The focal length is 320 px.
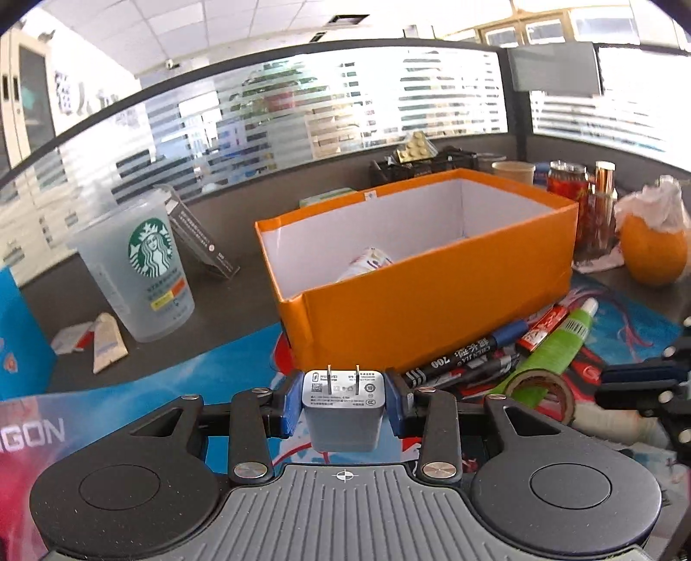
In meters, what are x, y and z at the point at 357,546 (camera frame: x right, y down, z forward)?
(0.002, 0.040, 0.040)

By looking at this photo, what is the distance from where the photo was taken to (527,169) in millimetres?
449

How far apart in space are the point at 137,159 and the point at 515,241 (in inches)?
21.55

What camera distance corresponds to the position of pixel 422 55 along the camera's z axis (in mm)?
485

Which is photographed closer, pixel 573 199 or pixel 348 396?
pixel 348 396

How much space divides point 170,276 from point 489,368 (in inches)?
14.71

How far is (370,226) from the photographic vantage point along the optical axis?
1.281 ft

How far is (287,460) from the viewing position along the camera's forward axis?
0.672 ft

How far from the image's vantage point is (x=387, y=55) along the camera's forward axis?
0.469 m

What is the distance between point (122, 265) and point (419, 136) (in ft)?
1.764

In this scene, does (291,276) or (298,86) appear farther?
(298,86)

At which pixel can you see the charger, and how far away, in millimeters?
(342, 395), 129 millimeters

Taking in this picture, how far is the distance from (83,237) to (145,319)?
0.135 metres

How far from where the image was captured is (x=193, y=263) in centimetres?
50.7

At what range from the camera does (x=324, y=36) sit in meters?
3.981

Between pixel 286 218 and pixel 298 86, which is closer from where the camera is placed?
pixel 286 218

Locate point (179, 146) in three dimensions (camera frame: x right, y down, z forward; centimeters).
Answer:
(-27.5, -24.7, 43.5)

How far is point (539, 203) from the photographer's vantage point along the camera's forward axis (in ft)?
0.953

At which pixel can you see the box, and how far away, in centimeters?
[432, 302], 21.8 centimeters
